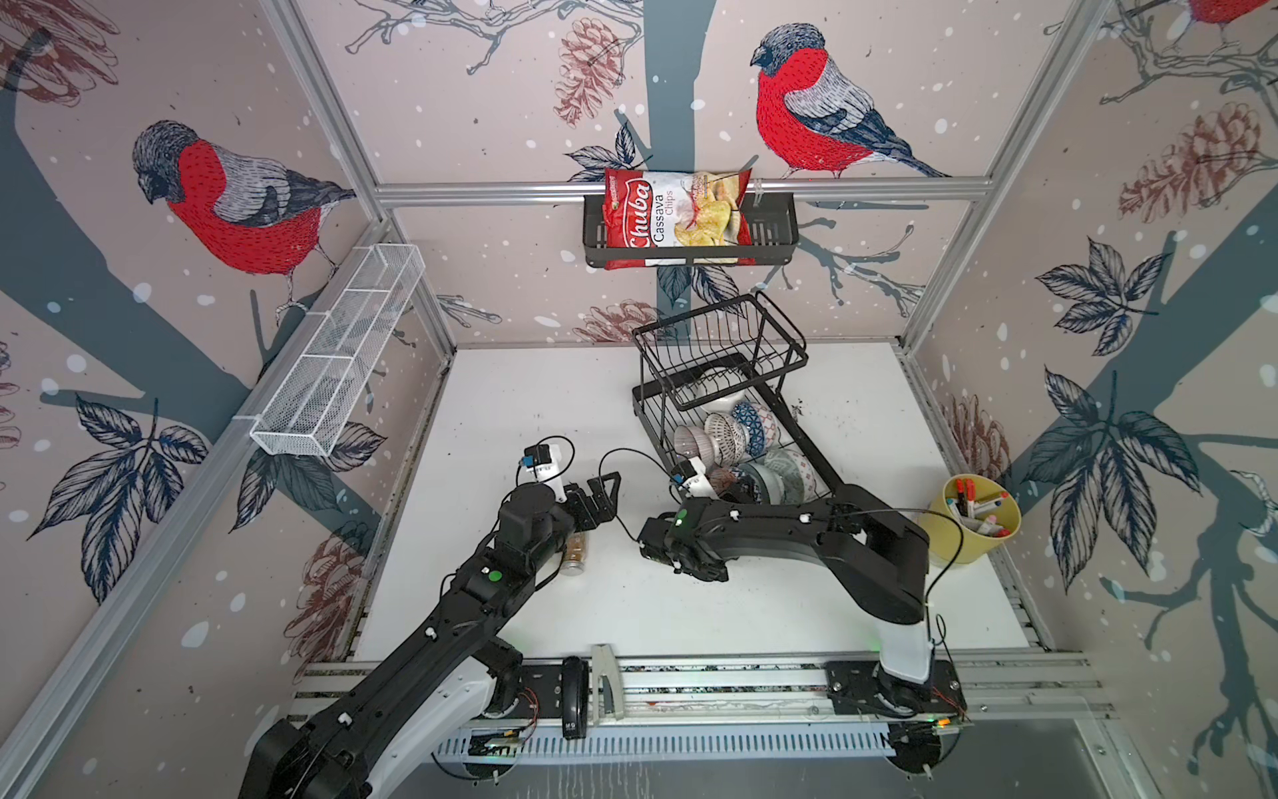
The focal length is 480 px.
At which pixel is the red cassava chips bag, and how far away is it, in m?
(643, 208), 0.889 m
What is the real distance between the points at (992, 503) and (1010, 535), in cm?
7.2
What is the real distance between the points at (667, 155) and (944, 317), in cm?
75.6
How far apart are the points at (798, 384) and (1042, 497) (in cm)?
49.4
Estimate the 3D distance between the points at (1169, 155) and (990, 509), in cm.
55.3
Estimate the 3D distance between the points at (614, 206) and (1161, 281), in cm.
80.9
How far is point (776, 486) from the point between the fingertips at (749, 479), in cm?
7.4
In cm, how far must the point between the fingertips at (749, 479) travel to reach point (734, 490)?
10.2
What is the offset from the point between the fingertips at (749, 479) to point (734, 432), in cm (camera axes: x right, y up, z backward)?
-1.2, 7.3, -8.3
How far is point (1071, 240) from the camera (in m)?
0.748
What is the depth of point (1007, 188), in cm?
92.5
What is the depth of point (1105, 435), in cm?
72.4
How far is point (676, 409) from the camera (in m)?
0.817
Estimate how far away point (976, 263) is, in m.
1.024
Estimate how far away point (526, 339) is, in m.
1.275
